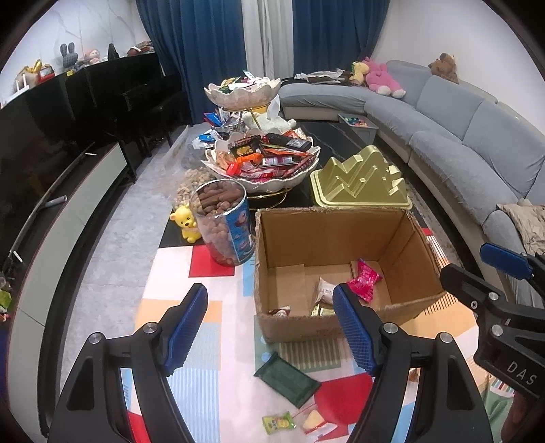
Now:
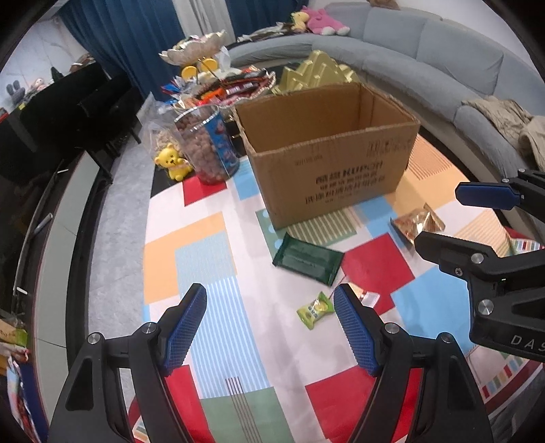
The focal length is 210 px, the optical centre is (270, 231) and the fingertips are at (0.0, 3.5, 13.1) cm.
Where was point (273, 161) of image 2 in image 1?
[276, 322]
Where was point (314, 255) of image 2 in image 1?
[293, 379]
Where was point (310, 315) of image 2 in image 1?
[271, 426]
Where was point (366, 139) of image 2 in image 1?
[381, 314]
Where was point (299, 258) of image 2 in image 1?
[278, 378]
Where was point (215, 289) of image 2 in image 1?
[197, 374]
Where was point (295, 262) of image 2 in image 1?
[273, 381]
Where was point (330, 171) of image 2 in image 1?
[332, 327]
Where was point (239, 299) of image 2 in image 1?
[216, 392]
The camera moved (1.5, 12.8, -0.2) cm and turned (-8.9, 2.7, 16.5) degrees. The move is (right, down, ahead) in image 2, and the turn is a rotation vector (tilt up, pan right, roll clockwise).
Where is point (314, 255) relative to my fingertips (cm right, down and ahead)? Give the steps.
Match in image 1: (293, 379)
Lens distortion: too large to triangulate
Estimated depth ≈ 28.8 cm
Right of the camera ≈ 6.2 cm
Down from the camera ≈ 3.3 cm
Offset = (right, down, depth) - fingertips = (6.2, 3.3, 28.8) - (0.0, 3.5, 13.1) = (6.2, -0.2, 15.7) cm
Between the fingers? no
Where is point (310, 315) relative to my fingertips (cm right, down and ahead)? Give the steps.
Match in image 1: (271, 426)
Lens distortion: too large to triangulate
Estimated depth ≈ 24.6 cm
Right of the camera ≈ 5.1 cm
Down from the camera ≈ 10.6 cm
Offset = (right, down, depth) - fingertips = (5.1, 10.6, 24.6) - (0.0, 3.5, 13.1) = (5.1, 7.1, 11.5) cm
Between the fingers? no
